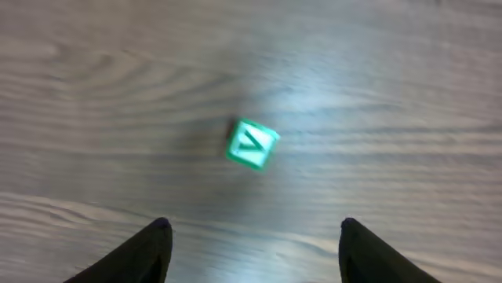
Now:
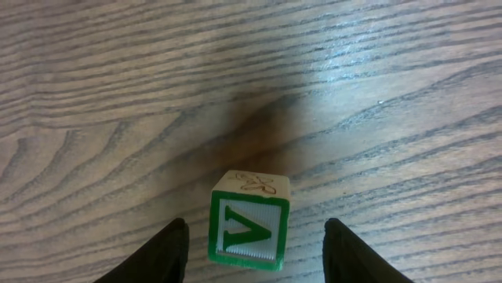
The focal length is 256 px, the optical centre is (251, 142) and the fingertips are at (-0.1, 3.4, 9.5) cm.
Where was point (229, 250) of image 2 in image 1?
[239, 153]
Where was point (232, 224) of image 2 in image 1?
[245, 139]
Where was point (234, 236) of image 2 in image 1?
[244, 146]
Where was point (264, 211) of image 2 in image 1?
[263, 136]
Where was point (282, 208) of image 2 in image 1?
[272, 137]
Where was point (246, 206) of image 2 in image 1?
[255, 131]
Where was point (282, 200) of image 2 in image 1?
[274, 133]
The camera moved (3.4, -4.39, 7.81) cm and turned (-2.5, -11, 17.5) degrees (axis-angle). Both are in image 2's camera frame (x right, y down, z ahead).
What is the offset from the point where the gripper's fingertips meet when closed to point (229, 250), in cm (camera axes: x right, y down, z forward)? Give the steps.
In image 1: (239, 153)
Lens distortion: small
Without the rotation = (239, 153) rotated by (2.5, 11, -17.5) degrees = (290, 138)
Disparity in y = 138 − 250 = -112 px
Pixels from centre = 138 − 142 = -4 px
Depth = (focal length × move down − pixels from centre × move ahead) / disparity = (256 × (-4.39) − (-4) × 7.81) / (-112) = (-1123.84 − (-31.24)) / (-112) = -1092.6 / (-112) = 9.8 cm
Right of the camera = (x − centre x) × depth / focal length = (229 − 251) × 9.8 / 256 = -0.8 cm
Down from the camera = (y − centre y) × depth / focal length = (250 − 142) × 9.8 / 256 = 4.1 cm
From the fingertips = (right, down, depth) − fingertips = (-0.8, 4.1, 9.8) − (-0.1, 3.4, 9.5) = (-0.7, 0.7, 0.3) cm
Between the fingers? yes
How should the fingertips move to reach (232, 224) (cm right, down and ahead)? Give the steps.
In image 1: (245, 139)
Lens distortion: small
Without the rotation = (245, 139) rotated by (2.5, 11, -17.5) degrees = (291, 122)
Disparity in y = 122 − 224 = -102 px
Pixels from centre = 122 − 142 = -20 px
Depth = (focal length × move down − pixels from centre × move ahead) / disparity = (256 × (-4.39) − (-20) × 7.81) / (-102) = (-1123.84 − (-156.2)) / (-102) = -967.64 / (-102) = 9.5 cm
Right of the camera = (x − centre x) × depth / focal length = (232 − 251) × 9.5 / 256 = -0.7 cm
Down from the camera = (y − centre y) × depth / focal length = (224 − 142) × 9.5 / 256 = 3.0 cm
From the fingertips = (right, down, depth) − fingertips = (-0.7, 3.0, 9.5) − (-0.1, 3.4, 9.5) = (-0.6, -0.4, 0.0) cm
Between the fingers? yes
